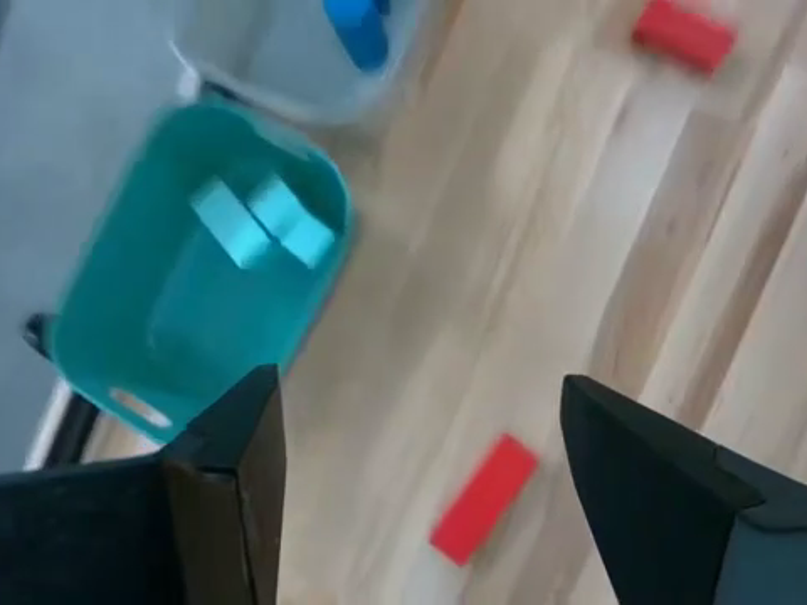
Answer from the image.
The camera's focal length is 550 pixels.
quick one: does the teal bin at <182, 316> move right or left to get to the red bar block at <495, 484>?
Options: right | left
right
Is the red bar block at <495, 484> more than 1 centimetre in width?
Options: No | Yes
Yes
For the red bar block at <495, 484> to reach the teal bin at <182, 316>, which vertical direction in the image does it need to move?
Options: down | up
up
